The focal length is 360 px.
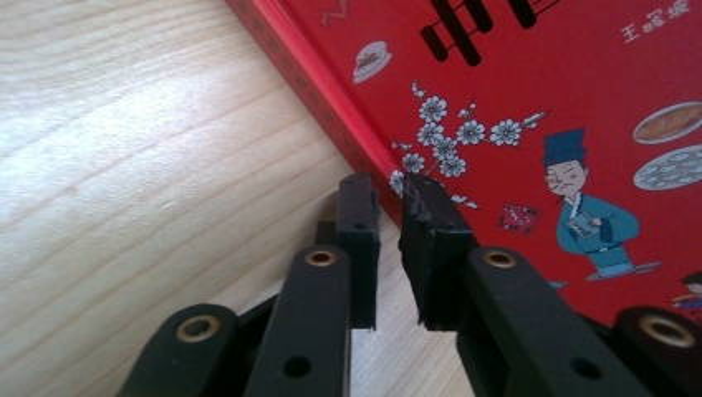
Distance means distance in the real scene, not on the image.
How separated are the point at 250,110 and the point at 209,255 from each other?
40 millimetres

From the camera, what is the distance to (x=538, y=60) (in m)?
0.082

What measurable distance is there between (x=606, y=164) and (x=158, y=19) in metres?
0.114

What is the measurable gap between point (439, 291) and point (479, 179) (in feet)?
0.122

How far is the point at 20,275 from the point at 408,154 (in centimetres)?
8.6

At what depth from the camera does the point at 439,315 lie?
7.2 cm

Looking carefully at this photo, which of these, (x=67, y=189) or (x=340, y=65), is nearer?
(x=67, y=189)

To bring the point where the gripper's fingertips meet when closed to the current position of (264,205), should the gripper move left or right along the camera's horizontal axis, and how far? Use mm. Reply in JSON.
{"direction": "left", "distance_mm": 33}

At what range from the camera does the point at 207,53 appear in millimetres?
93

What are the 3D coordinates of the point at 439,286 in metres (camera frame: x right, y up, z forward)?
(0.017, -0.017, 0.071)

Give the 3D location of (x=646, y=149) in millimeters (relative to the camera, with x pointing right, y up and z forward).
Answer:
(67, 11, 81)

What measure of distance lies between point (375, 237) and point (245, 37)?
0.233 feet

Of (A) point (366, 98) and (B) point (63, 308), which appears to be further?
(A) point (366, 98)

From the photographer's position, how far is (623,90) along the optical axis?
7.7 centimetres

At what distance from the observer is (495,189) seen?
9.4cm

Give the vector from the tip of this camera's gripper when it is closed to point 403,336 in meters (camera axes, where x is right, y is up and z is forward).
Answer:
(0.007, -0.043, 0.004)

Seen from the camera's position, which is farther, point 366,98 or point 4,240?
point 366,98

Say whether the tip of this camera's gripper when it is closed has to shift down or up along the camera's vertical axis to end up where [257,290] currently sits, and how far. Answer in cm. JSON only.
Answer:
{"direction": "down", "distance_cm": 2.1}

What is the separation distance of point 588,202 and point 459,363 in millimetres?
73

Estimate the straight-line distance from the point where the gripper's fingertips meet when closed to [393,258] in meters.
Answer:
0.020

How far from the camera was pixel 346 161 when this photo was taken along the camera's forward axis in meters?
0.111

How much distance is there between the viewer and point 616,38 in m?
0.073

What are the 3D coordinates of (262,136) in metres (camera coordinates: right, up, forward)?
(-0.024, 0.017, 0.098)

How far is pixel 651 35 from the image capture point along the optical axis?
7.1 cm

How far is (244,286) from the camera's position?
0.290ft
